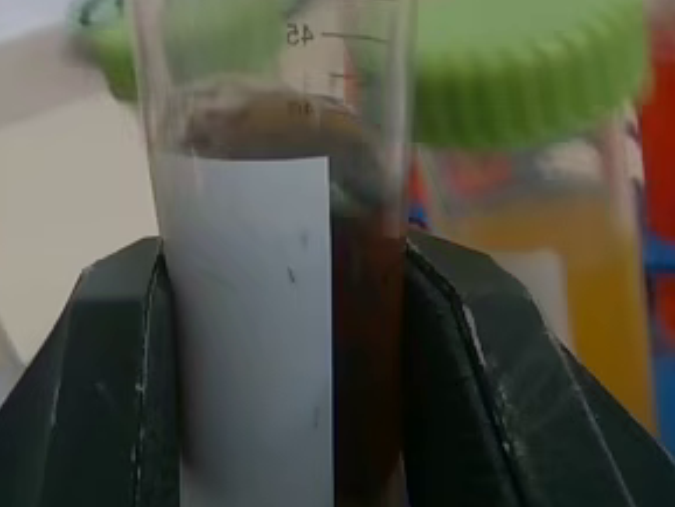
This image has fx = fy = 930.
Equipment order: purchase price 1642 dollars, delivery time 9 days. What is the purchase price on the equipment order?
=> 1642 dollars
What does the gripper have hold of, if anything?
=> A clear, labelled tube with dark contents
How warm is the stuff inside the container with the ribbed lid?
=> I can't tell from the photo
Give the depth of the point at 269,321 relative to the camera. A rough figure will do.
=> Approximately 0.08 m.
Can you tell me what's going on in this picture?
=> Dark gripper jaws are around a clear tube with a white label and dark contents, while a green-lidded container of orange-yellow contents sits blurred in the background.
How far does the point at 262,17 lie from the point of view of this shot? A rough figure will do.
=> Approximately 0.07 m.
